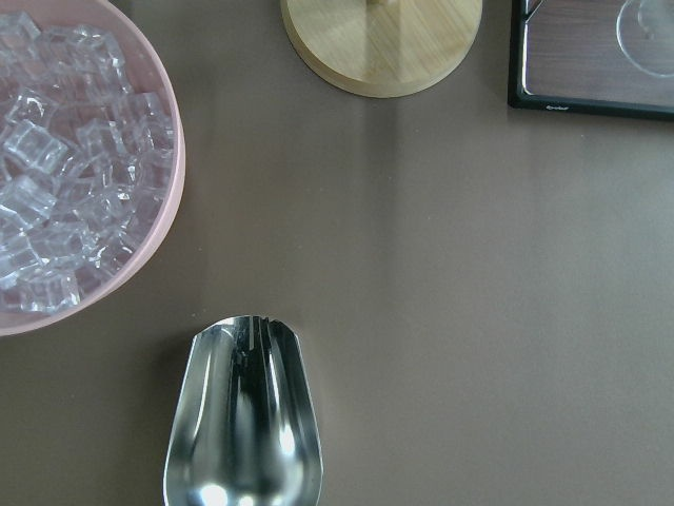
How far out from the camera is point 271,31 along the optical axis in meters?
0.366

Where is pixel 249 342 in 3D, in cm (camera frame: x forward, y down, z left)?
(33.2, 6.2, 6.1)

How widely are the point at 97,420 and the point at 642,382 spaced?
0.389 meters

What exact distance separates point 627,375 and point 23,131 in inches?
17.21

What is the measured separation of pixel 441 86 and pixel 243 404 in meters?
0.267

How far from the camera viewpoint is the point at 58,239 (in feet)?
0.936

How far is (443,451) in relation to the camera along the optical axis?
34.3 centimetres

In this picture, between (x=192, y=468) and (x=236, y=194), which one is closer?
(x=192, y=468)

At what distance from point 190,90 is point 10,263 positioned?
0.170 meters

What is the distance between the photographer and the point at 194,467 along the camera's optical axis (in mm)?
304

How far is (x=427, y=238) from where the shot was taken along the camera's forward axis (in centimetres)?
35.6

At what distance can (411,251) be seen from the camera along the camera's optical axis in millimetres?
355

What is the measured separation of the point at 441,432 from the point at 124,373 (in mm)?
227

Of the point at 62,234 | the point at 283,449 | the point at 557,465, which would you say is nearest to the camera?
the point at 62,234

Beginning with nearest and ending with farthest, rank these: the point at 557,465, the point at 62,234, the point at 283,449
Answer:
the point at 62,234 < the point at 283,449 < the point at 557,465

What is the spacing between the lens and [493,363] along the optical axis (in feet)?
1.146

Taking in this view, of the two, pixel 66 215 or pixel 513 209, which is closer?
pixel 66 215

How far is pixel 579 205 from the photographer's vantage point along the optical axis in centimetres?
36.1

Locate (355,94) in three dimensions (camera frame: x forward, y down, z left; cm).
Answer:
(36.4, -11.7, -1.3)

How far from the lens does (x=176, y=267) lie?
35.0 centimetres

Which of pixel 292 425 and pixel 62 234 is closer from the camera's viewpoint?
pixel 62 234

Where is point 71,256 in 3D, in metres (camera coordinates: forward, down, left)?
(0.281, 0.003, 0.154)

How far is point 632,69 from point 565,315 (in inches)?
7.53
